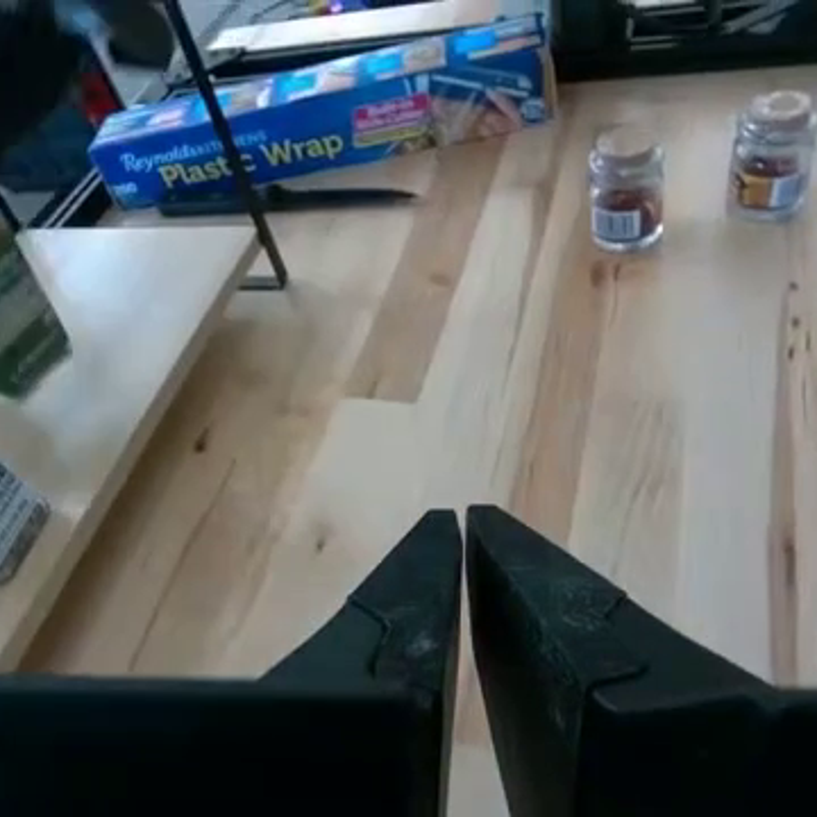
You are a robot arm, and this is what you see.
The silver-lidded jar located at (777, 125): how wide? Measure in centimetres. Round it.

4 centimetres, roughly.

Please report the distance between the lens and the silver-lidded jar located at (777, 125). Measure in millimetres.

About 376 millimetres.

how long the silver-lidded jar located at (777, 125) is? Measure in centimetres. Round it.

Somewhere around 6 centimetres.

